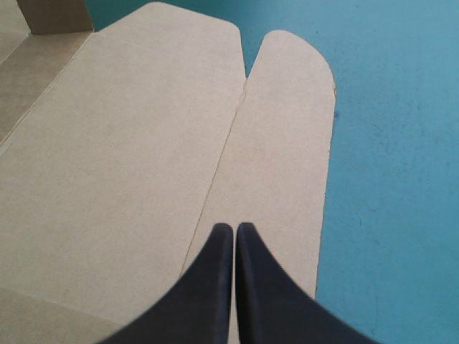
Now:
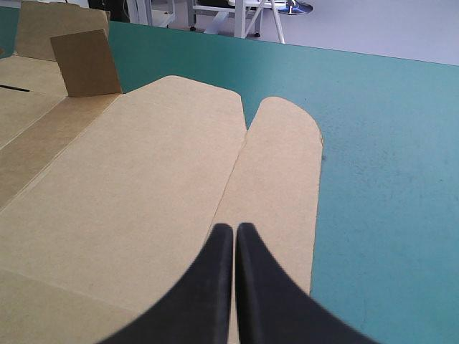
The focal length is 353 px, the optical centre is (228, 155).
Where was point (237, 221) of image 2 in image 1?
[233, 203]
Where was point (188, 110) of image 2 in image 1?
[176, 52]
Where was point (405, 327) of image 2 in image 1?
[421, 330]
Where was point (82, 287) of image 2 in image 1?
[56, 293]
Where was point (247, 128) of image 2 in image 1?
[247, 76]
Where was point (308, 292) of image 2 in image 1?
[313, 292]
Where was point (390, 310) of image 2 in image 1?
[405, 311]
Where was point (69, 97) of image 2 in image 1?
[32, 34]
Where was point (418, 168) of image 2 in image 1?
[446, 125]
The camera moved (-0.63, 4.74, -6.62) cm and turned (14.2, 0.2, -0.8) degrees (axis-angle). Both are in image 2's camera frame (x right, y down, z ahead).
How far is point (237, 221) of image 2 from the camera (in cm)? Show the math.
In image 1: (233, 203)
Lens distortion: small
Corrected for the turn = (233, 203) rotated by (-14.2, -0.2, 0.8) degrees = (231, 297)
Parallax in y = 297 - 221 = 76 px
Pixels from centre = 297 - 155 = 142 px
Depth = (focal length × move down - pixels from centre × move ahead) / parallax = (353 × 4.74 - 142 × (-6.62)) / 76 = (1673.22 - (-940.04)) / 76 = 2613.26 / 76 = 34.4 cm
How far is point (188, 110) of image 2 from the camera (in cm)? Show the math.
In image 1: (176, 52)
Lens distortion: small
Corrected for the turn = (176, 52) rotated by (-14.2, -0.2, 0.8) degrees = (178, 142)
Parallax in y = 142 - 110 = 32 px
Pixels from centre = 142 - 155 = -13 px
Depth = (focal length × move down - pixels from centre × move ahead) / parallax = (353 × 4.74 - (-13) × (-6.62)) / 32 = (1673.22 - 86.06) / 32 = 1587.16 / 32 = 49.6 cm
